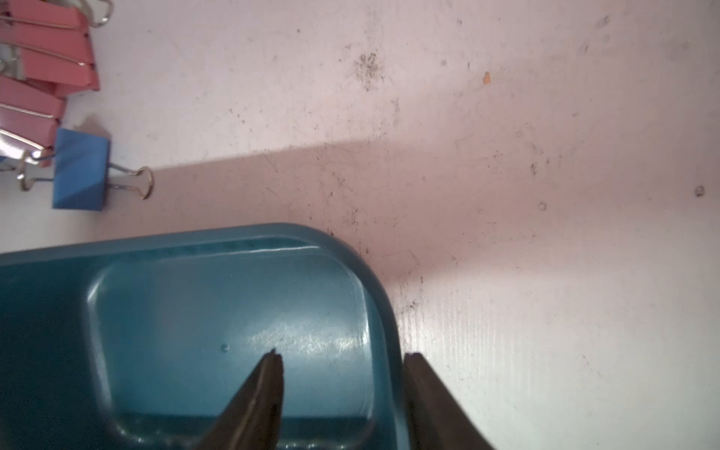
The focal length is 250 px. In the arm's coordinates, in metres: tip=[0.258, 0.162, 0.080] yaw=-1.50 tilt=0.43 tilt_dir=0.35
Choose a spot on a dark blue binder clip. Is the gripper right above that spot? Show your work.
Dark blue binder clip: pixel (81, 155)
Where the gripper would land: (364, 302)
Offset right in the image: about -0.202 m
Offset up in the image: about 0.091 m
Image right, in the arm's axes = (cos(yaw), sin(yaw)) = (cos(-1.50), sin(-1.50)) = (0.071, -0.997)
Image up, in the arm's axes = (-sin(yaw), cos(yaw)) = (0.997, 0.071)
Move = offset right * image right + offset up * image up = -0.202 * (0.071, -0.997) + 0.091 * (0.997, 0.071) = (0.076, 0.208) m
New position = tip + move = (0.258, 0.162) + (0.076, 0.208) = (0.334, 0.370) m
Distance to move = sqrt(0.076^2 + 0.208^2) = 0.221 m
Lined up (within 0.02 m)? 0.221 >= 0.02, so no
